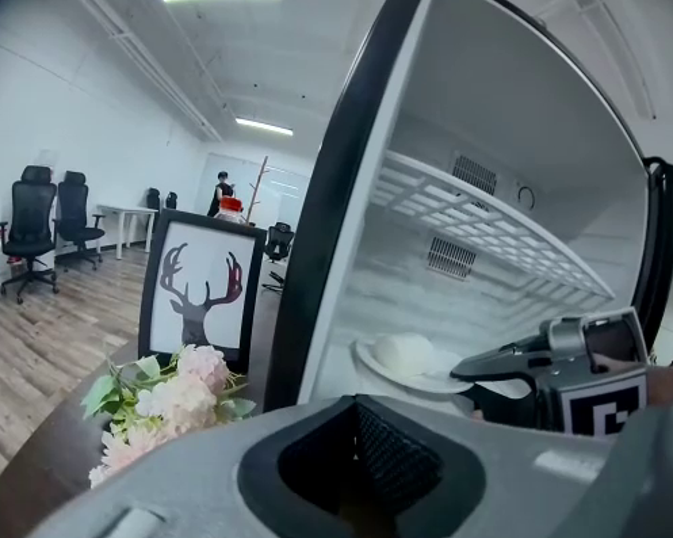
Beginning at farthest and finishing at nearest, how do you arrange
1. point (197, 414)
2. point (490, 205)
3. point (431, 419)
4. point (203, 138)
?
point (203, 138)
point (490, 205)
point (197, 414)
point (431, 419)

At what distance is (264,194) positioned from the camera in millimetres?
3869

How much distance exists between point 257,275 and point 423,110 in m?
0.348

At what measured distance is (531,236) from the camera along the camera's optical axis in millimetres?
133

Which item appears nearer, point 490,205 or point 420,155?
point 490,205

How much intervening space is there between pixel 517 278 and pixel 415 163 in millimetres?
367

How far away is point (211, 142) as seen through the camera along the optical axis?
3917mm

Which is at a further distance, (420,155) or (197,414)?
(420,155)

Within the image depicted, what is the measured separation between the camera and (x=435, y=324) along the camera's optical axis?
32.3 cm

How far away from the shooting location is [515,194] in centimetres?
29.3

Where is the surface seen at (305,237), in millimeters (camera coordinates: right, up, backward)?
(-15, 15, -101)

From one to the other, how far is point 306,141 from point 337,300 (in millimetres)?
4532

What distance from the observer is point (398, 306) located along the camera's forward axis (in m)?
0.319

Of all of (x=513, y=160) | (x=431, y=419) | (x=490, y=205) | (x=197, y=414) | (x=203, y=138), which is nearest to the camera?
(x=431, y=419)

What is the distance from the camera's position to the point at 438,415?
0.069 metres

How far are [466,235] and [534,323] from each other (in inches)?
9.02

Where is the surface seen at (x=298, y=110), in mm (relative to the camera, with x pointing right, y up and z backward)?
(-804, 3164, -3633)

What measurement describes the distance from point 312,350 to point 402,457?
0.232 feet

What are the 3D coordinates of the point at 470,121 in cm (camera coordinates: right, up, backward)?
(19.4, 23.2, -24.2)

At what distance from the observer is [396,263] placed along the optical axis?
31.3cm

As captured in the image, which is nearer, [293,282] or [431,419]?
[431,419]

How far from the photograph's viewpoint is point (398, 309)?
319 mm

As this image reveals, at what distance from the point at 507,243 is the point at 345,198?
20.7 centimetres
